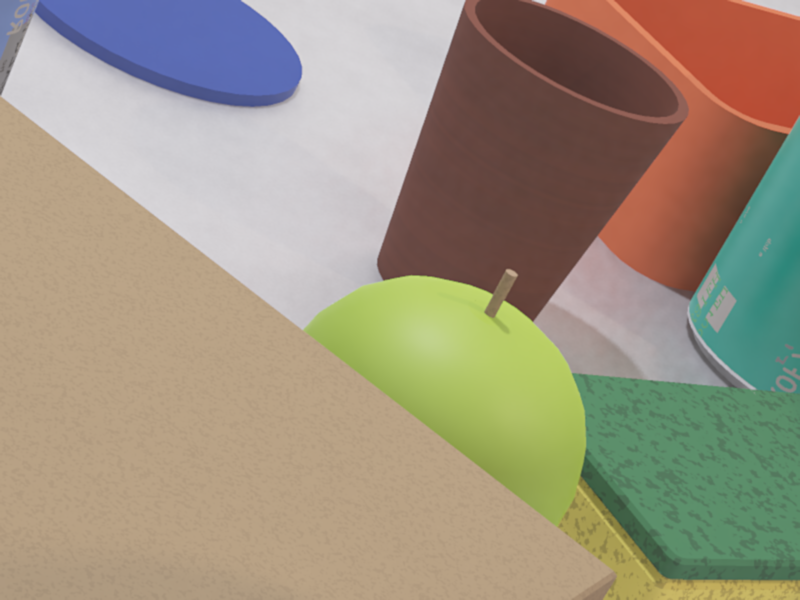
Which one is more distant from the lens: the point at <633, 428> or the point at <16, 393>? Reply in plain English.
Between the point at <633, 428> and the point at <16, 393>, the more distant from the lens is the point at <633, 428>.

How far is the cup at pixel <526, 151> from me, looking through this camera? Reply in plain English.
The cup at pixel <526, 151> lies at roughly 51.3 centimeters from the camera.

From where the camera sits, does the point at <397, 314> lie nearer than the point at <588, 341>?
yes

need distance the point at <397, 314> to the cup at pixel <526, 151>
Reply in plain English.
The point at <397, 314> and the cup at pixel <526, 151> sit about 12.0 centimeters from each other.

